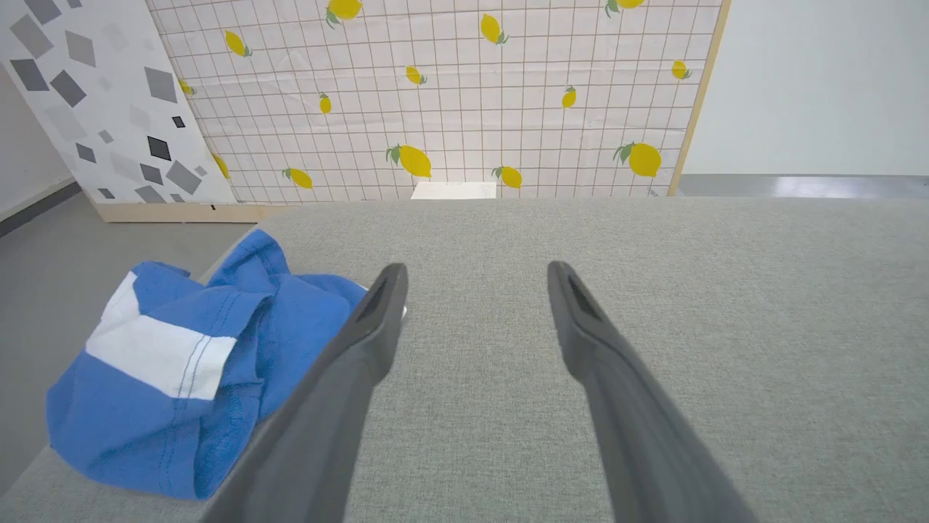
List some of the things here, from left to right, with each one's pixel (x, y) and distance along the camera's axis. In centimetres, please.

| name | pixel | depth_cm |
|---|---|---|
| white board with gray squares | [96, 75] | 86.9 |
| blue and white cloth | [176, 374] | 19.2 |
| lemon print partition board | [308, 101] | 87.8 |

